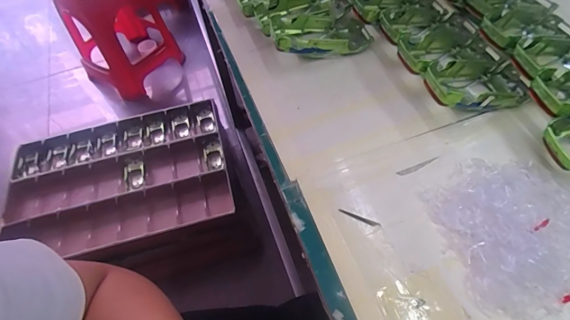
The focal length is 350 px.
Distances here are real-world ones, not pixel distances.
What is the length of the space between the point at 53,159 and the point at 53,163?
1.6cm

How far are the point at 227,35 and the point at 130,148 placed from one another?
76.9 centimetres

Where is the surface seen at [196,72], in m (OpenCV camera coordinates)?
(-0.419, -0.414, 1.652)

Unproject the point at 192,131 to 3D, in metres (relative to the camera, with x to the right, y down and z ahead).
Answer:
(-0.305, -0.095, 1.150)

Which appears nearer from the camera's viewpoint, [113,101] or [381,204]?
[381,204]

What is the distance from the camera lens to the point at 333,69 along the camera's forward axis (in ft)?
1.46

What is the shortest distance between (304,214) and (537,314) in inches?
7.91

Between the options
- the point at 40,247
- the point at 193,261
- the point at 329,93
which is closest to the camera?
the point at 40,247

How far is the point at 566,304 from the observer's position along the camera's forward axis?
0.893ft

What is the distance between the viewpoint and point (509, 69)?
40.2cm

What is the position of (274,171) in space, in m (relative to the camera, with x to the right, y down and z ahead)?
(-0.011, 0.012, 0.375)

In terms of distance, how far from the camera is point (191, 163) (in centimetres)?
109.3

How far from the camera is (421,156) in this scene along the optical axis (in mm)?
362

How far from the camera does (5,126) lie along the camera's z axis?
5.206 feet

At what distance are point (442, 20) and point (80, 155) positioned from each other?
3.611 ft

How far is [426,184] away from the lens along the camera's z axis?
34.2 centimetres

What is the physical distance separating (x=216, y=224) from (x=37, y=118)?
47.32 inches

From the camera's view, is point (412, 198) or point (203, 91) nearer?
point (412, 198)

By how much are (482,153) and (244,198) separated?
816 millimetres

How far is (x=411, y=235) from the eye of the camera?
316 millimetres

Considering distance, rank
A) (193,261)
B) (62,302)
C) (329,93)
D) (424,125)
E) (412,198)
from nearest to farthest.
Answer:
(62,302) → (412,198) → (424,125) → (329,93) → (193,261)

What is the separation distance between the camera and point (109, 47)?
5.450ft

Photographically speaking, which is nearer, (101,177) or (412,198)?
(412,198)
